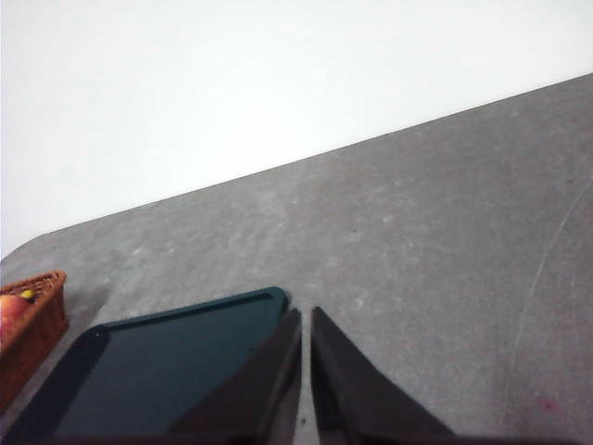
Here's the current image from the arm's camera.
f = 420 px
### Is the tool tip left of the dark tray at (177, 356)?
No

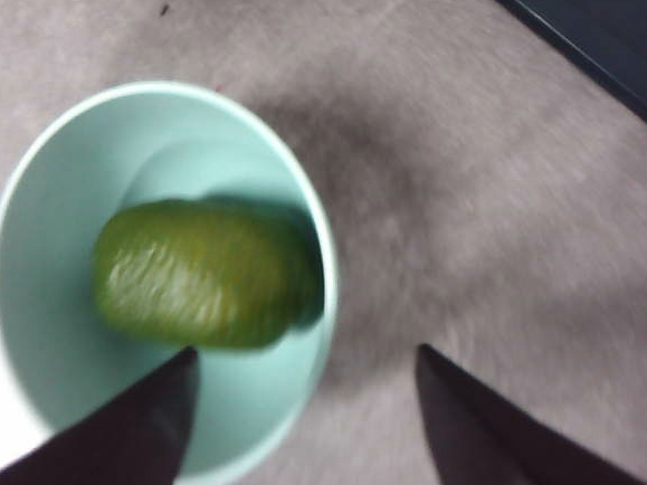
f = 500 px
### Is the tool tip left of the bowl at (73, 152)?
No

